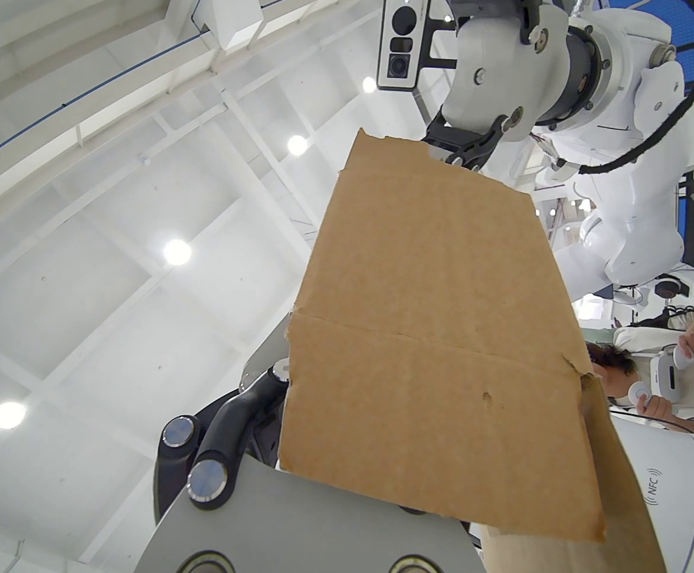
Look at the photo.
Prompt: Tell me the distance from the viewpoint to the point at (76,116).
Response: 234 cm

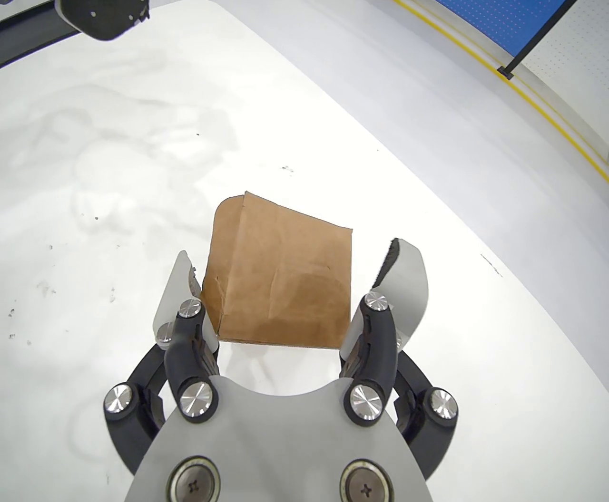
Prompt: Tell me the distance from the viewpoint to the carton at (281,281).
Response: 12 cm

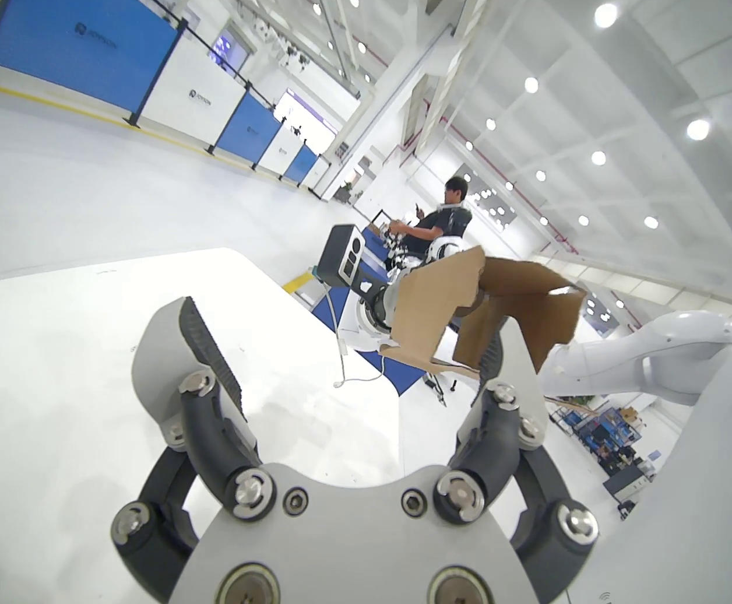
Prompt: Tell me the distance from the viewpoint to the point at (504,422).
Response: 8 cm

